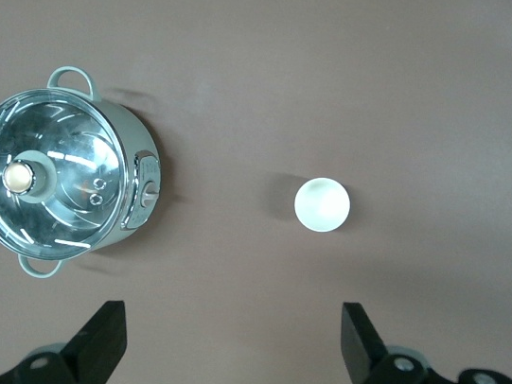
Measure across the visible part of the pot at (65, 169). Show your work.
True span ≈ 24.6 cm
Edge pixels: (16, 94), (105, 245)
Span in the image = √((105 − 16)² + (245 − 94)²) = 175 px
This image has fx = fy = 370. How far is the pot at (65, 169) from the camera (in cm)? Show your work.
Distance from the camera = focal length × true span / span in the image = 370 × 24.6 / 175 = 52.0 cm
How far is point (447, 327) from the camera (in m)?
0.590
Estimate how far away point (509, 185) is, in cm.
56.5
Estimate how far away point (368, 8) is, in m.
0.574
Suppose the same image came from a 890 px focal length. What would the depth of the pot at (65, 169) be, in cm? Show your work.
Distance from the camera = focal length × true span / span in the image = 890 × 24.6 / 175 = 125.1 cm
